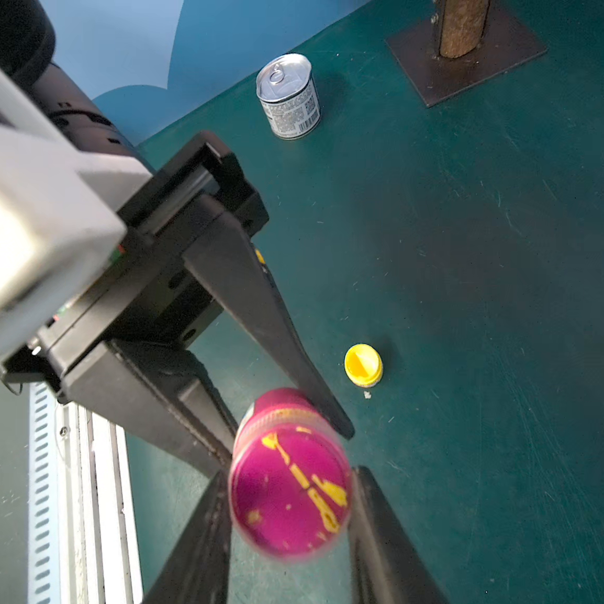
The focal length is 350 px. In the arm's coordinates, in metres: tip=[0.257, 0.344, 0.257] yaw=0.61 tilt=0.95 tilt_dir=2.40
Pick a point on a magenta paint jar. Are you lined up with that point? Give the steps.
Magenta paint jar: pixel (291, 474)
Where the gripper would land if lowered vertically: (286, 495)
Gap right in the picture: about 0.004 m
Gap up in the picture: about 0.004 m
Picture right, in the arm's axes = (cos(yaw), sin(yaw)) = (cos(0.61), sin(0.61)) = (0.820, 0.573)
Picture up, in the arm's axes = (-sin(yaw), cos(yaw)) = (-0.573, 0.820)
Move = gap right * picture right + gap up * picture up = 0.004 * (0.820, 0.573) + 0.004 * (-0.573, 0.820) = (0.001, 0.006) m
Target = tip + move = (0.257, 0.344) + (0.001, 0.006) = (0.258, 0.350) m
Length of the move = sqrt(0.001^2 + 0.006^2) = 0.006 m
Lined up (within 0.02 m)? 0.006 < 0.02, so yes
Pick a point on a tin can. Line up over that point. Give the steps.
Tin can: pixel (288, 94)
Where the gripper would land if lowered vertically: (286, 495)
Gap right in the picture: about -0.053 m
Gap up in the picture: about 0.404 m
Picture right, in the arm's axes = (cos(yaw), sin(yaw)) = (cos(0.61), sin(0.61)) = (0.820, 0.573)
Picture up, in the arm's axes = (-sin(yaw), cos(yaw)) = (-0.573, 0.820)
Move = gap right * picture right + gap up * picture up = -0.053 * (0.820, 0.573) + 0.404 * (-0.573, 0.820) = (-0.275, 0.301) m
Target = tip + move = (0.257, 0.344) + (-0.275, 0.301) = (-0.018, 0.645) m
Length of the move = sqrt((-0.275)^2 + 0.301^2) = 0.408 m
Lined up to begin with (within 0.02 m)? 0.408 >= 0.02, so no
